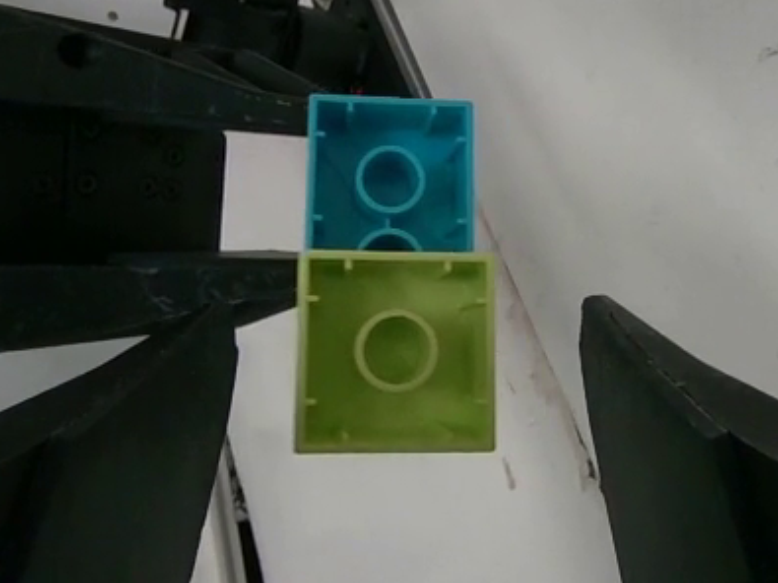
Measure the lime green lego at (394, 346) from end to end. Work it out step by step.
True span ≈ 3.2 cm
Opposite edges: (394, 253), (394, 452)
Span in the image = 452 - 253 = 199 px
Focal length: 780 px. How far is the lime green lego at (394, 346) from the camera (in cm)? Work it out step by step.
Depth = focal length × true span / span in the image = 780 × 3.2 / 199 = 12.5 cm
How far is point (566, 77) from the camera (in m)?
0.410
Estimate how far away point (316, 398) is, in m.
0.126
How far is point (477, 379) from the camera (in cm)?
13.0
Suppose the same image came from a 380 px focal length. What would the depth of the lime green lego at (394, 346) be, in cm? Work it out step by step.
Depth = focal length × true span / span in the image = 380 × 3.2 / 199 = 6.1 cm
